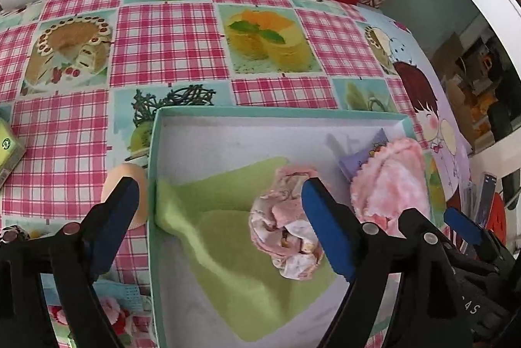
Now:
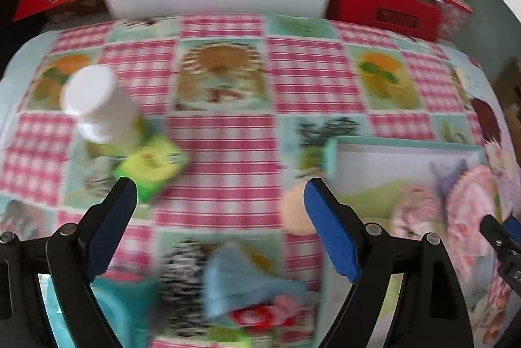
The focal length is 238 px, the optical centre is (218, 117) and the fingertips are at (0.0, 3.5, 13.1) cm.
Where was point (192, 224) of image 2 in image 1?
[26, 212]
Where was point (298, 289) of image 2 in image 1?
[121, 292]
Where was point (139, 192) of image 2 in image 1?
out of view
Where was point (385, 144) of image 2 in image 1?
[247, 115]
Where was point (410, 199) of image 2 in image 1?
[282, 187]
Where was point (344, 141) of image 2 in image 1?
[173, 112]
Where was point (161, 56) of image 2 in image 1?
[22, 41]
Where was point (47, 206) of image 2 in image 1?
out of view
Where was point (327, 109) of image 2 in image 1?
[174, 77]
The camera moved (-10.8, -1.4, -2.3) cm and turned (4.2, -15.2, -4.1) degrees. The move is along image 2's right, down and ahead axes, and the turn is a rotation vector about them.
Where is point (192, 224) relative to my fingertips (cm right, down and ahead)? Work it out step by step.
Match in image 1: (26, 212)
Lens distortion: too large to triangulate
Depth by eye: about 20.5 cm
Right of the camera: about -2.5 cm
Down from the camera: about 10.0 cm
Offset = (right, down, depth) - fingertips = (-2.5, 10.0, 20.5) - (0.0, 3.5, 13.1) = (-2.5, 6.5, 7.4) cm
Between the fingers? no
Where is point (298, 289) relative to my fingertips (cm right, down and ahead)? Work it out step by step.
Match in image 1: (121, 292)
Lens distortion: too large to triangulate
Depth by eye: about 15.4 cm
Right of the camera: about 6.7 cm
Down from the camera: about 14.5 cm
Offset = (right, down, depth) - fingertips = (6.7, 14.5, 15.4) - (0.0, 3.5, 13.1) = (6.7, 11.0, 2.3) cm
Between the fingers? no
